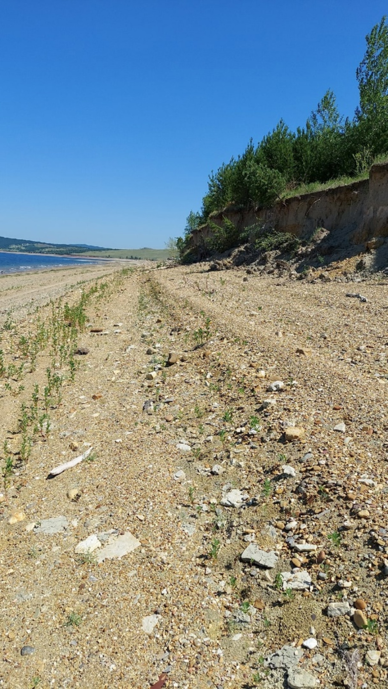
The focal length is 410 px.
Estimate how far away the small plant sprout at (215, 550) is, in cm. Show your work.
Edge pixels: (217, 539), (211, 559)
Physical span ≈ 17.7 cm
Span in the image = sqrt((217 - 211)^2 + (559 - 539)^2) = 21 px
Depth = focal length * physical span / span in the image = 410 * 17.7 / 21 = 345.6 cm
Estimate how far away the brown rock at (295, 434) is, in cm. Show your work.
Edge pixels: (283, 434), (304, 434)
Physical span ≈ 23.2 cm
Span in the image = 304 - 283 = 21 px
Depth = focal length * physical span / span in the image = 410 * 23.2 / 21 = 453.0 cm
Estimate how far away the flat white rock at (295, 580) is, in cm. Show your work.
Edge pixels: (282, 579), (311, 579)
Physical span ≈ 22.2 cm
Span in the image = 311 - 282 = 29 px
Depth = focal length * physical span / span in the image = 410 * 22.2 / 29 = 313.9 cm
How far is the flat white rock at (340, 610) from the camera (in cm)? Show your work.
Edge pixels: (326, 610), (350, 608)
Physical span ≈ 16.2 cm
Span in the image = sqrt((350 - 326)^2 + (610 - 608)^2) = 24 px
Depth = focal length * physical span / span in the image = 410 * 16.2 / 24 = 276.8 cm
